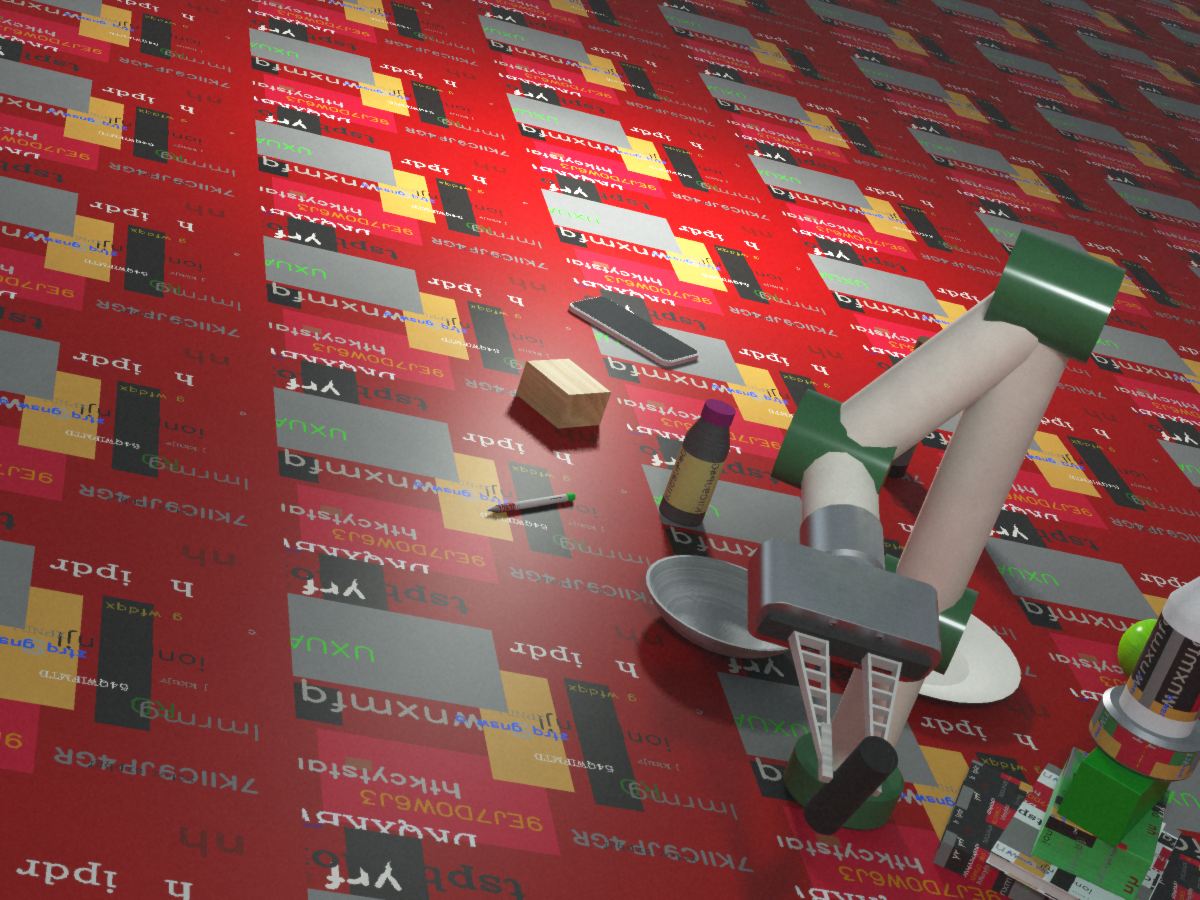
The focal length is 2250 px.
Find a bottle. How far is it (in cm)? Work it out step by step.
Location: (698, 465)
Edge pixels: (676, 523), (722, 401)
Span in pixels = √((722 − 676)² + (523 − 401)²) = 130 px
Physical span ≈ 12.5 cm
Distance = focal length × physical span ÷ span in pixels = 2250 × 12.5 ÷ 130 = 216.3 cm
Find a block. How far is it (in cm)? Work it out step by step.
Location: (563, 393)
Edge pixels: (525, 364), (600, 422)
Span in pixels = √((600 − 525)² + (422 − 364)²) = 95 px
Physical span ≈ 9.5 cm
Distance = focal length × physical span ÷ span in pixels = 2250 × 9.5 ÷ 95 = 225.0 cm
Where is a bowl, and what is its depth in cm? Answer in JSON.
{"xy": [707, 604], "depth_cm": 198.0}
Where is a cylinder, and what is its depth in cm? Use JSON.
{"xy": [851, 785], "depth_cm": 138.3}
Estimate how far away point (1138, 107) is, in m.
4.379
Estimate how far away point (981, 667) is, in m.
2.027
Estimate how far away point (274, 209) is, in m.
2.504
